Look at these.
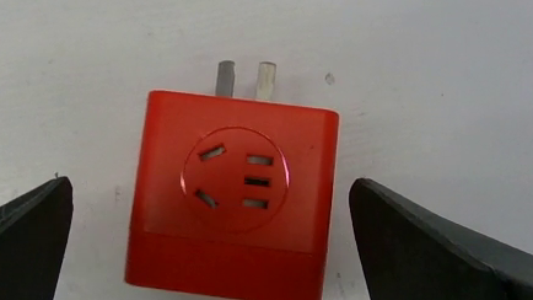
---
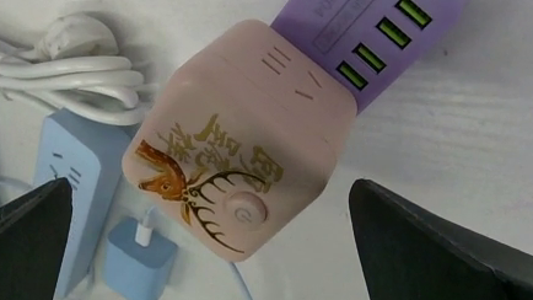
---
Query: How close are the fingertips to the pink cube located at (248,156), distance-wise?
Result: 16 millimetres
